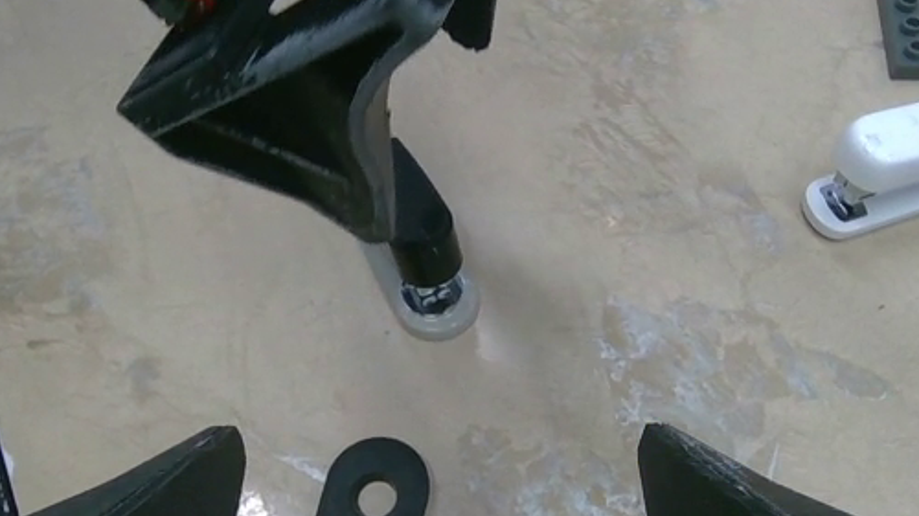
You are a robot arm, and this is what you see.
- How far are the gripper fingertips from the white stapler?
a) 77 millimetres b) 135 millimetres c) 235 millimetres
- c
